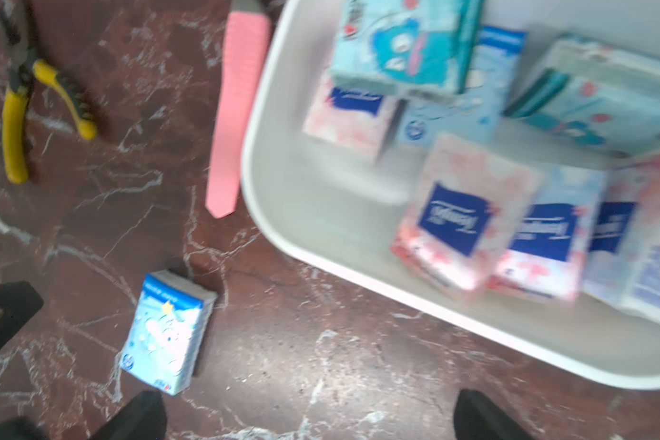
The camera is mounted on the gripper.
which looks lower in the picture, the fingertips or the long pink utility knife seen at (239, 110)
In the picture, the fingertips appear lower than the long pink utility knife seen at (239, 110).
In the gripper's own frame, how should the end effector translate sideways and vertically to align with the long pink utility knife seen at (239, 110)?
Move the gripper 53 mm left and 51 mm up.
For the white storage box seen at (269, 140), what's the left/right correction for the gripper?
It comes to 26 mm left.
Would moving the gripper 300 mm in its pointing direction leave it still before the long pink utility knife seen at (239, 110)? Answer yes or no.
No
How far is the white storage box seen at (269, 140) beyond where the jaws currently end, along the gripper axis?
Roughly 140 mm.
